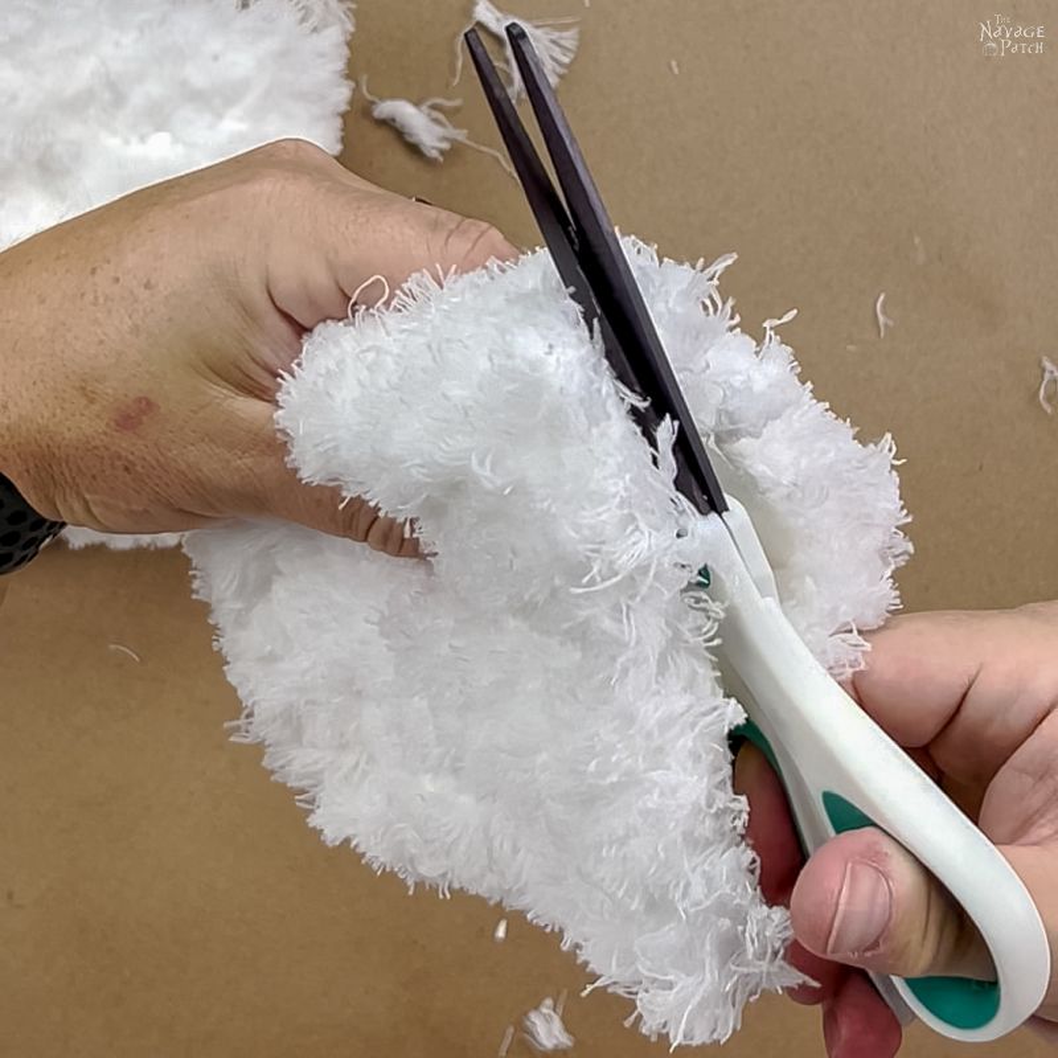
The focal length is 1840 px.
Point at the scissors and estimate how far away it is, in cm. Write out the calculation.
Position in the image: (758, 626)
Endpoints: (464, 39), (1004, 1030)
Span in the image = sqrt((1004 - 464)^2 + (1030 - 39)^2) = 1129 px
Real span: about 20.9 cm
Depth = focal length * real span / span in the image = 1840 * 20.9 / 1129 = 34.1 cm
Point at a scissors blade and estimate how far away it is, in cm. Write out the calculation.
Position in the image: (614, 281)
Endpoints: (511, 27), (717, 511)
Span in the image = sqrt((717 - 511)^2 + (511 - 27)^2) = 526 px
Real span: about 9.5 cm
Depth = focal length * real span / span in the image = 1840 * 9.5 / 526 = 33.2 cm
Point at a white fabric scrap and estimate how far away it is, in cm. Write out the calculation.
Position in the image: (549, 616)
Endpoints: (476, 273), (648, 1033)
Span in the image = sqrt((648 - 476)^2 + (1033 - 273)^2) = 779 px
Real span: about 15.6 cm
Depth = focal length * real span / span in the image = 1840 * 15.6 / 779 = 36.8 cm
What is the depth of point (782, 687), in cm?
34.8
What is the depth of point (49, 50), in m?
0.54
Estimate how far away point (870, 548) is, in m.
0.39
